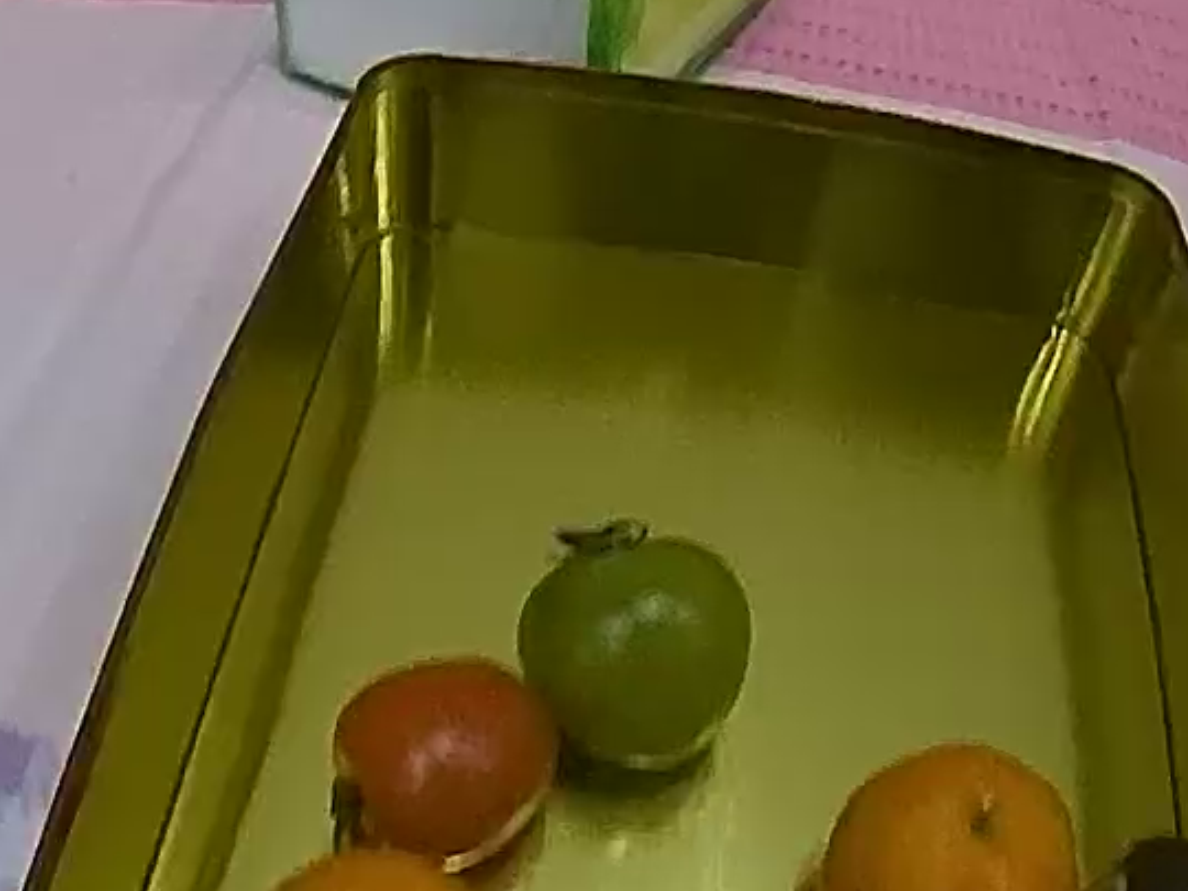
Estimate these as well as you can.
On screen, relative to the tray at (927, 375), is the green tomato at (632, 632) up or down?
Answer:
Down.
Using the green tomato at (632, 632) as the anchor, say whether the tray at (927, 375) is right or left of it in the image.
Answer:
Right.
Quick check: is the green tomato at (632, 632) too wide for fingers that open to 0.91 inches? Return a boolean.
Answer:
True
